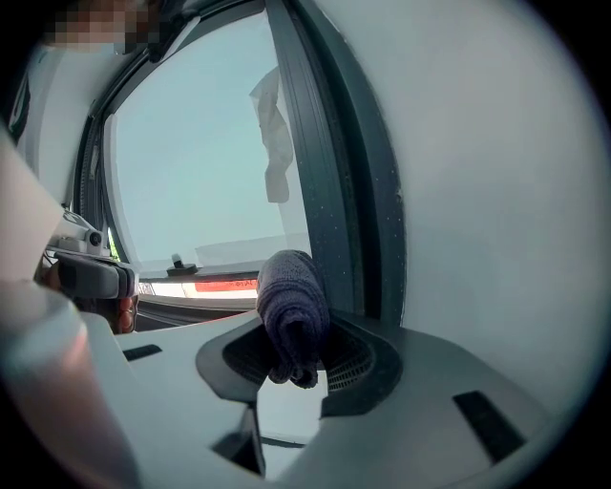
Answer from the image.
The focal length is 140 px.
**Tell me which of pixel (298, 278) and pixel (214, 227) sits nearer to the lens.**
Pixel (298, 278).

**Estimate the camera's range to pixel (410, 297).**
81 mm.

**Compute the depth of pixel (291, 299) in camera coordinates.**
It's roughly 62 mm from the lens.

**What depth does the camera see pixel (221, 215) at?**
It's 308 mm away.

